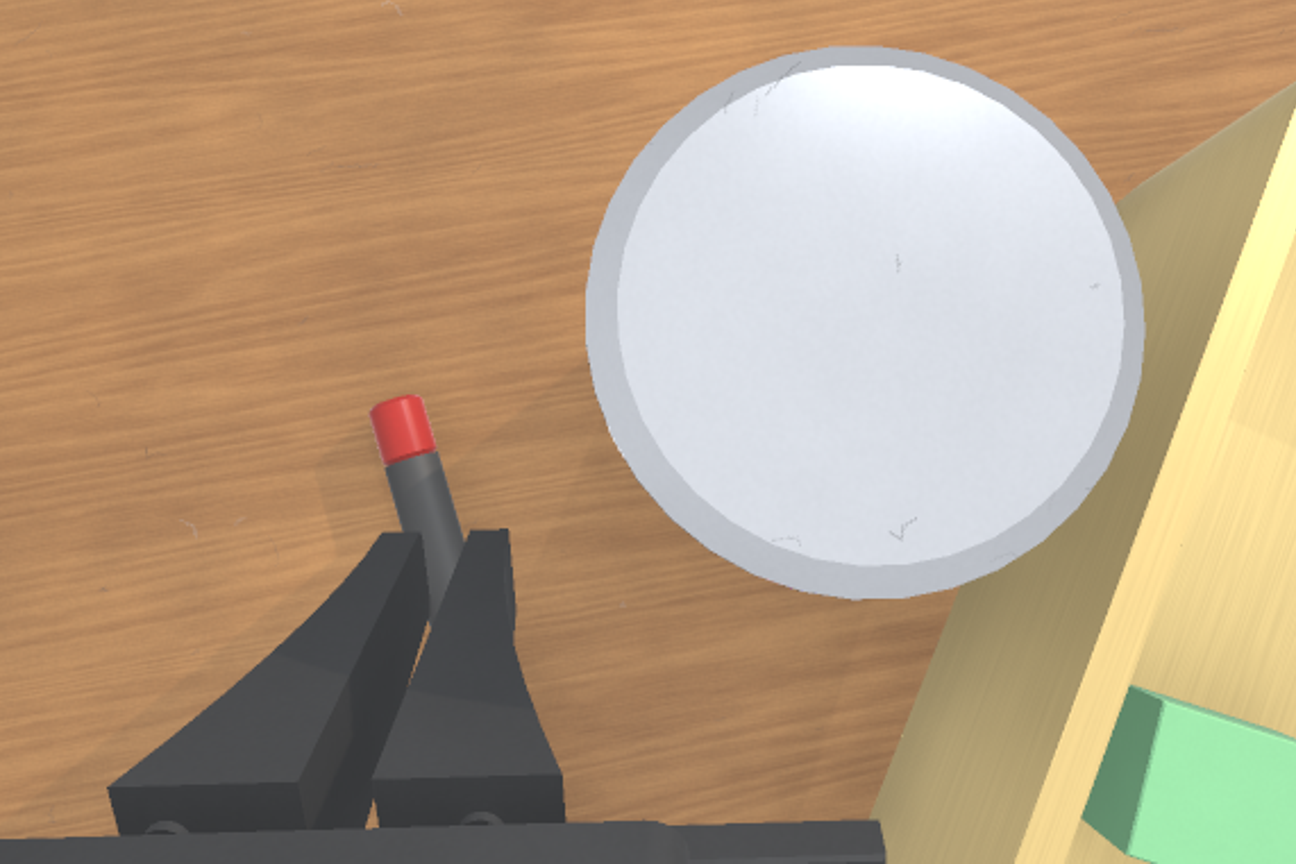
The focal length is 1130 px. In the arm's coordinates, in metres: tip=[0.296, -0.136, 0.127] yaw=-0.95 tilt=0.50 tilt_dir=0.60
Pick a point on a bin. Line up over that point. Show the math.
Bin: at (1269, 518)
Spot straight below the gripper: (502, 550)
Gap right in the image ≈ 0.165 m
Gap up in the image ≈ 0.002 m
Image right, in the arm's axes = (cos(yaw), sin(yaw)) = (cos(-0.95), sin(-0.95)) = (0.582, -0.813)
Image up, in the arm's axes = (-sin(yaw), cos(yaw)) = (0.813, 0.582)
Move = gap right × image right + gap up × image up = 0.165 × (0.582, -0.813) + 0.002 × (0.813, 0.582) = (0.098, -0.133) m
New position = tip + move = (0.296, -0.136) + (0.098, -0.133) = (0.394, -0.269) m
Length of the move = √(0.098² + (-0.133)²) = 0.165 m
Lined up already (within 0.02 m)? 0.165 ≥ 0.02, so no
